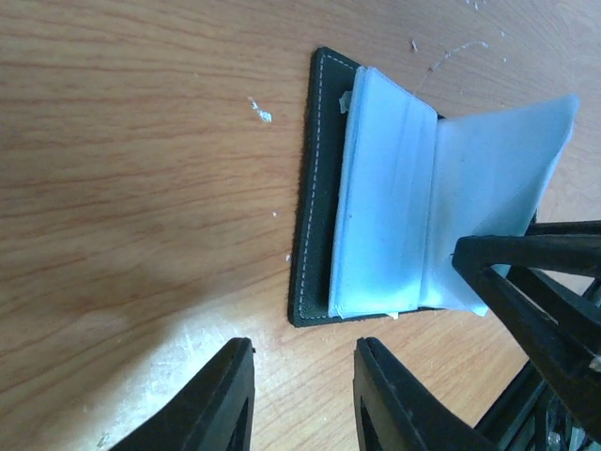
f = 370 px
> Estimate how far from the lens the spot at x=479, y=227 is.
~158 millimeters
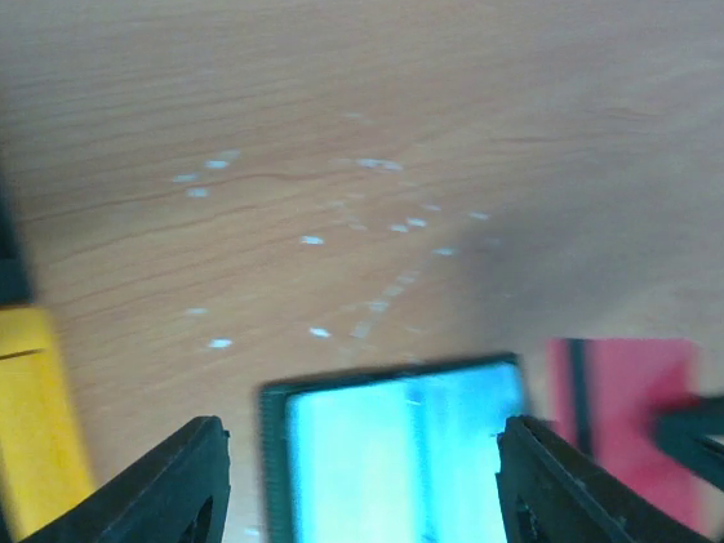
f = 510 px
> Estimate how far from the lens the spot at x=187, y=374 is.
~222 millimeters
